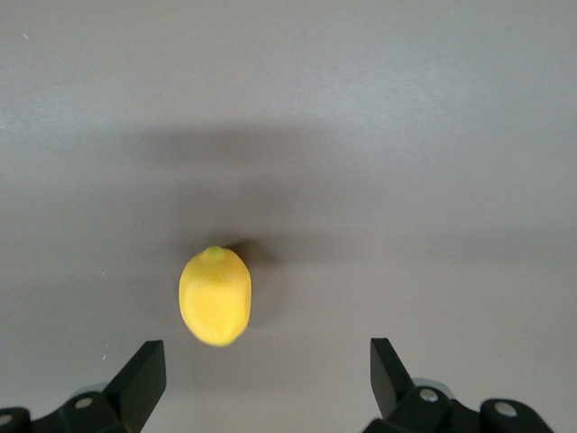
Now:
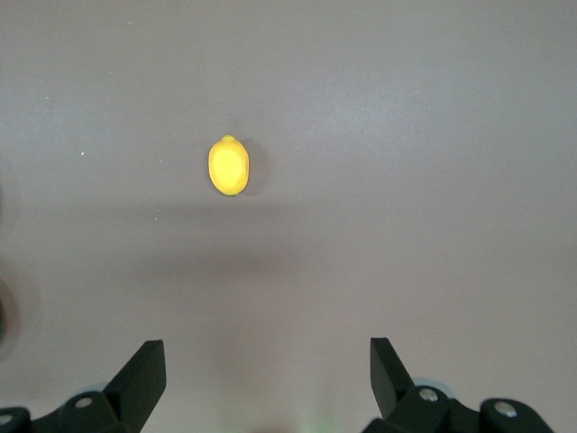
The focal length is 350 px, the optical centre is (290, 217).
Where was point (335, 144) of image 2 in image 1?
[396, 255]
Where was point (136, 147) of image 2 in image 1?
[59, 253]
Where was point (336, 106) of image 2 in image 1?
[401, 193]
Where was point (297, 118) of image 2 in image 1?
[331, 212]
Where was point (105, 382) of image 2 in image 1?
on the gripper
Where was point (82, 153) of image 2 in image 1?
out of view
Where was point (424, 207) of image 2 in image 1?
[538, 354]
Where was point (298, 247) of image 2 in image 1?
[327, 403]
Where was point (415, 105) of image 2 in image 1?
[544, 193]
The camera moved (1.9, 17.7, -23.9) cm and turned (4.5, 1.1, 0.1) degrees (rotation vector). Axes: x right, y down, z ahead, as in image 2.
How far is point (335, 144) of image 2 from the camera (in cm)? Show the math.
Match in image 1: (396, 255)
Lens distortion: small
With the camera's turn undone = (396, 255) rotated by (-4.5, -1.1, -0.1) degrees = (390, 283)
Parallax in y = 283 - 144 = 139 px
Pixels from centre = 283 - 217 = 66 px
Depth = (focal length × move down - pixels from centre × move ahead) / parallax = (350 × 17.7 - 66 × (-23.9)) / 139 = (6195 - (-1577.4)) / 139 = 7772.4 / 139 = 55.9 cm
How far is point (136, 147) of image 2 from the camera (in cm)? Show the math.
Match in image 1: (59, 253)
Lens distortion: small
With the camera's turn undone = (59, 253) rotated by (-4.5, -1.1, -0.1) degrees = (47, 282)
Parallax in y = 282 - 147 = 135 px
Pixels from centre = 282 - 217 = 65 px
Depth = (focal length × move down - pixels from centre × move ahead) / parallax = (350 × 17.7 - 65 × (-23.9)) / 135 = (6195 - (-1553.5)) / 135 = 7748.5 / 135 = 57.4 cm
